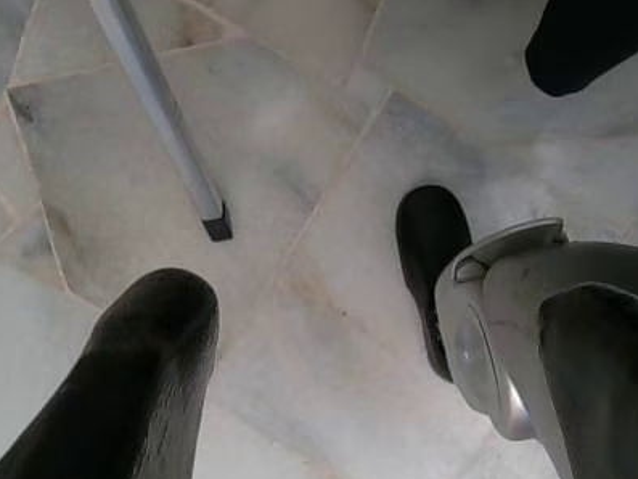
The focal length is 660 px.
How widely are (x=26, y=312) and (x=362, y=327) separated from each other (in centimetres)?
33.4

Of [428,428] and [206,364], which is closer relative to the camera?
[206,364]

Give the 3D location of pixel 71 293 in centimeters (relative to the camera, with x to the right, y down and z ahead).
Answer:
(-24.4, 5.4, 64.8)

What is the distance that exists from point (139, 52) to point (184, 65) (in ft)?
0.685

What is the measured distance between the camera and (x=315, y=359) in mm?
636

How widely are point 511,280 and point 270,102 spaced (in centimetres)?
40.4

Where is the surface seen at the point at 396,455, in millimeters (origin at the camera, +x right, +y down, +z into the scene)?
(77, 215, 635)

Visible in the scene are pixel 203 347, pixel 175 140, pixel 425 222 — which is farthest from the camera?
pixel 425 222

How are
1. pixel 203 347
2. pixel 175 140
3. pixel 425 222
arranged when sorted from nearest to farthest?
pixel 203 347 → pixel 175 140 → pixel 425 222

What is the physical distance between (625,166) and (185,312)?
620 millimetres

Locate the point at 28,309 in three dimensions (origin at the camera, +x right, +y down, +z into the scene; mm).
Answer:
(-288, 70, 651)

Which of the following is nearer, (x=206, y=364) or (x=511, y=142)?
(x=206, y=364)

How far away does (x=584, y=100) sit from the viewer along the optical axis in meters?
0.620

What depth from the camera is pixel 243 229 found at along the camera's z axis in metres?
0.635

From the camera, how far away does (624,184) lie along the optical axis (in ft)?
2.036

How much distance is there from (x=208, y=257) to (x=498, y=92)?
1.043ft

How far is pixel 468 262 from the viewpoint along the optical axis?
13.66 inches

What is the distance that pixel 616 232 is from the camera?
2.046 ft

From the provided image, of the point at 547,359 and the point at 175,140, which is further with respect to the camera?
the point at 175,140

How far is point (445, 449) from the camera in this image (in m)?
0.632

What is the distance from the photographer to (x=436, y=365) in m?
0.622

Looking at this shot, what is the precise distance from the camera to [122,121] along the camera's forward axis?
2.088 ft
